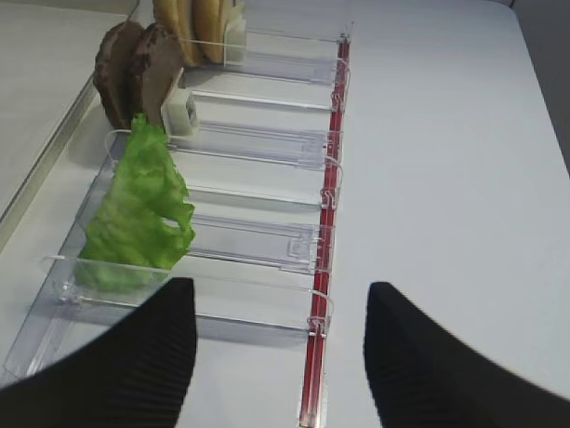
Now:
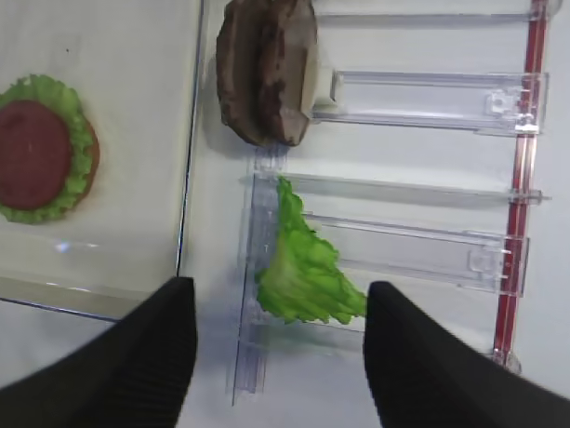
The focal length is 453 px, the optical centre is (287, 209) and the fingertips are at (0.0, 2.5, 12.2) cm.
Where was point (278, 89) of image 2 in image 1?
[145, 60]
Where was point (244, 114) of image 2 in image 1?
[113, 81]
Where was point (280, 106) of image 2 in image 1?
[143, 70]
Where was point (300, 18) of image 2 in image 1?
[172, 44]
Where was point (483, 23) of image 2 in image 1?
[300, 111]
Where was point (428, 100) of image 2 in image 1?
[262, 144]
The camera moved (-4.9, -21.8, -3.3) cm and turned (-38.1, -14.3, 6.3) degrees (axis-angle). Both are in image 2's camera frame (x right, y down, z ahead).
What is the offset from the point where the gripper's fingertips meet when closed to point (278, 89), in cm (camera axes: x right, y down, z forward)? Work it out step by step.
Match in image 1: (145, 60)
Lens distortion: small
Without the rotation = (145, 60) rotated by (38.1, 14.3, -6.3) degrees = (169, -404)
Disparity in y = -404 - 89 = -493 px
Pixels from centre = -404 - 209 = -613 px
Depth = (focal length * move down - pixels from centre * move ahead) / disparity = (453 * (-21.8) - (-613) * (-3.3)) / (-493) = (-9875.4 - 2022.9) / (-493) = -11898.3 / (-493) = 24.1 cm
Right of the camera = (x - centre x) * depth / focal length = (278 - 287) * 24.1 / 453 = -0.5 cm
Down from the camera = (y - centre y) * depth / focal length = (89 - 209) * 24.1 / 453 = -6.4 cm
From the fingertips = (right, down, depth) - fingertips = (-0.5, -6.4, 24.1) - (0.0, 2.5, 12.2) = (-0.5, -8.9, 11.9) cm
Would the fingertips close on that exact spot? no
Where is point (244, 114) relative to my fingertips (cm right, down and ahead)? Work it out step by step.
Match in image 1: (113, 81)
Lens distortion: small
Without the rotation = (113, 81) rotated by (38.1, 14.3, -6.3) degrees = (138, -338)
Disparity in y = -338 - 114 = -452 px
Pixels from centre = -338 - 209 = -547 px
Depth = (focal length * move down - pixels from centre * move ahead) / disparity = (453 * (-21.8) - (-547) * (-3.3)) / (-452) = (-9875.4 - 1805.1) / (-452) = -11680.5 / (-452) = 25.8 cm
Right of the camera = (x - centre x) * depth / focal length = (244 - 287) * 25.8 / 453 = -2.4 cm
Down from the camera = (y - centre y) * depth / focal length = (114 - 209) * 25.8 / 453 = -5.4 cm
From the fingertips = (right, down, depth) - fingertips = (-2.4, -5.4, 25.8) - (0.0, 2.5, 12.2) = (-2.4, -7.9, 13.6) cm
Would the fingertips close on that exact spot? no
